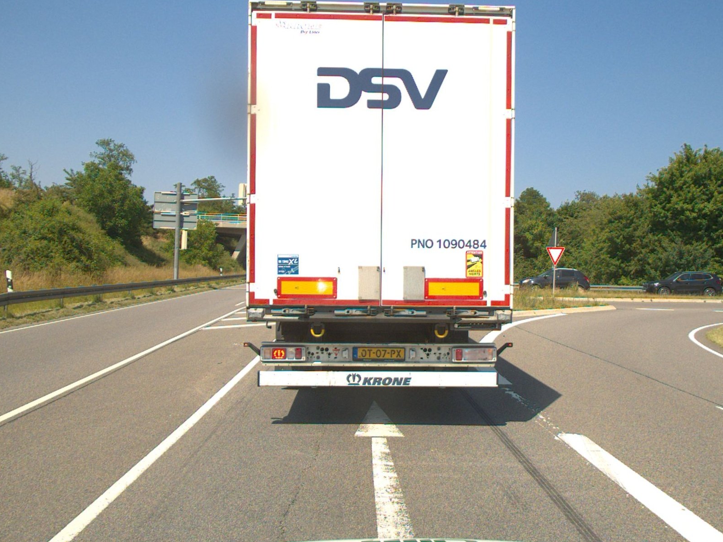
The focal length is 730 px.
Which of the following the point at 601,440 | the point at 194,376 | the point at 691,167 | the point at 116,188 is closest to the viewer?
the point at 601,440

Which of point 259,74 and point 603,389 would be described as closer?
point 259,74

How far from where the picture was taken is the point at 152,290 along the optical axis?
1391 inches

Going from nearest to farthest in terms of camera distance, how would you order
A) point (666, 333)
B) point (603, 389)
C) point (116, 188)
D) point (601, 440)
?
point (601, 440)
point (603, 389)
point (666, 333)
point (116, 188)

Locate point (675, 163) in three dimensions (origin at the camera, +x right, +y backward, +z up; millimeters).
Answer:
(22727, -52383, 7384)

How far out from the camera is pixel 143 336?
1616 cm

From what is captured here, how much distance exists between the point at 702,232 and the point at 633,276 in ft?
24.4

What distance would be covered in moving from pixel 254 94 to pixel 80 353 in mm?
7762

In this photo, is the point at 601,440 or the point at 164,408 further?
the point at 164,408

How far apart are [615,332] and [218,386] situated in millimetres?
13221

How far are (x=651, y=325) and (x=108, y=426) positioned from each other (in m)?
19.0

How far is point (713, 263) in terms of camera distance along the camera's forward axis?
166 ft

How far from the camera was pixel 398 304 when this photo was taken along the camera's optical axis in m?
6.94

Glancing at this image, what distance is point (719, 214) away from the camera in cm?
5099

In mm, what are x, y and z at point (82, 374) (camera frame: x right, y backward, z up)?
(-3947, -10493, -1394)

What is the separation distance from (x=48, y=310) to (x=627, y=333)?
662 inches

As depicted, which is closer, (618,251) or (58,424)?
(58,424)

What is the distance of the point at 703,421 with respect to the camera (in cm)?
754

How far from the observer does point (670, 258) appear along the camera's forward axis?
166 feet

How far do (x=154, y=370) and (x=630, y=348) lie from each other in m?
9.62

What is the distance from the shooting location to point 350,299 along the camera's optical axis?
6952 mm

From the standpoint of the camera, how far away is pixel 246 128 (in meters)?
6.88

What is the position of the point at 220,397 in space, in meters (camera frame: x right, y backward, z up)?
(-1.68, -8.81, -1.44)
